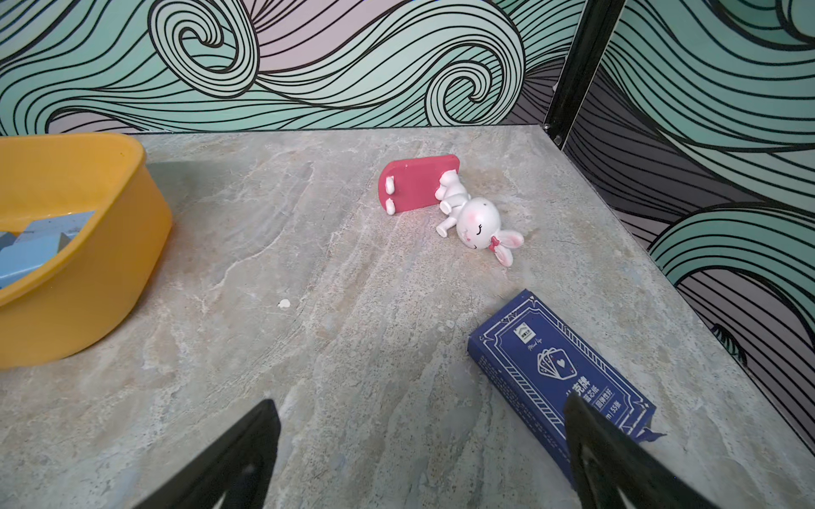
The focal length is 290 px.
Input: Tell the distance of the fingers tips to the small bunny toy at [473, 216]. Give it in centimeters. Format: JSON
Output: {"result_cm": 17.5}
